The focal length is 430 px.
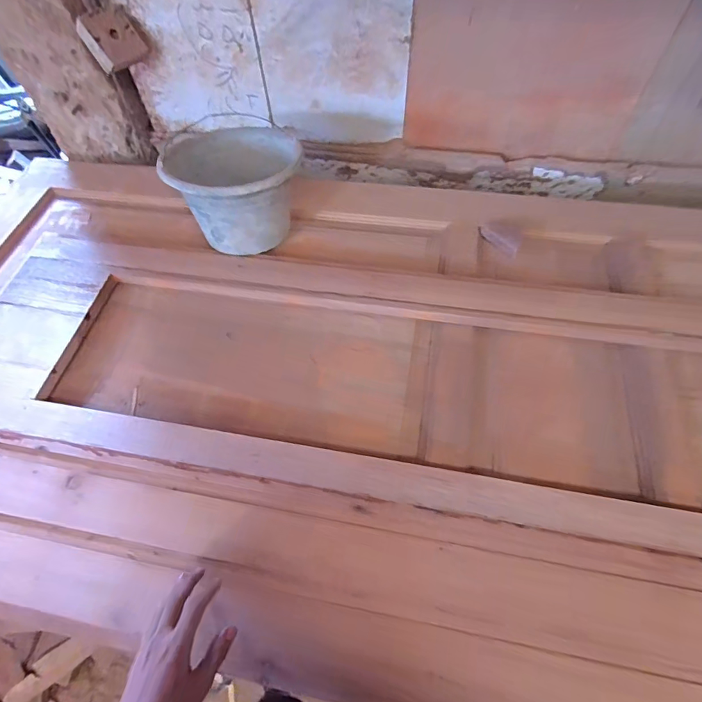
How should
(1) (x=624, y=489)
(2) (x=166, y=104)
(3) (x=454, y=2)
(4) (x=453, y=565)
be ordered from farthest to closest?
(2) (x=166, y=104), (3) (x=454, y=2), (1) (x=624, y=489), (4) (x=453, y=565)

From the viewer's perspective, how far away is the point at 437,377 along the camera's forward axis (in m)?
0.682

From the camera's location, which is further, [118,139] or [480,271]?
[118,139]

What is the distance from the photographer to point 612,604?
517 mm

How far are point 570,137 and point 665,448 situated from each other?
69.5 centimetres

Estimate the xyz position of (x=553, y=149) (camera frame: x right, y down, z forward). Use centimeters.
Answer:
(45.8, -45.7, 96.6)

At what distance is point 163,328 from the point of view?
0.739 m

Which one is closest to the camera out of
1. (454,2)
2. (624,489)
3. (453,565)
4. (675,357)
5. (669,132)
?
(453,565)

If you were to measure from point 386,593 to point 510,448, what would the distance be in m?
0.264

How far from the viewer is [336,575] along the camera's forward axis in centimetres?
53.7

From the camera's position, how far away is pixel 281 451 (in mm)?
606

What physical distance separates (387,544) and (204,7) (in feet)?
3.390

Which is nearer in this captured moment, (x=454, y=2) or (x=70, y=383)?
(x=70, y=383)

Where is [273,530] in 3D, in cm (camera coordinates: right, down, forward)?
(-10.0, 23.3, 55.3)

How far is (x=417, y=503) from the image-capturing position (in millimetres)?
557

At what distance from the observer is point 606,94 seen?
0.858 m

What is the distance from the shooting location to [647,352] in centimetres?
67.2

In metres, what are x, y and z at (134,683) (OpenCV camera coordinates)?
(-0.204, 0.312, 0.400)

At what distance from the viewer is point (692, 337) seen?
67.4cm

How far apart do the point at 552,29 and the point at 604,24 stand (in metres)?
0.086

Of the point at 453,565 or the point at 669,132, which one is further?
the point at 669,132

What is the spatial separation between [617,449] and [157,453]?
2.160 ft

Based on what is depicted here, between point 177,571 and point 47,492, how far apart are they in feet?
0.728
